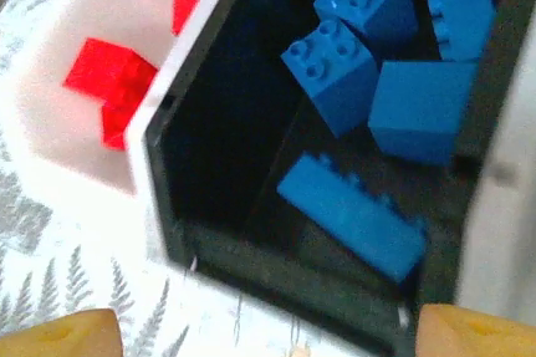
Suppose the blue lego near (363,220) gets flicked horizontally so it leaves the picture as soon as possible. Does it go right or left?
right
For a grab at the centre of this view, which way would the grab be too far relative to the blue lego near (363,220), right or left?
left
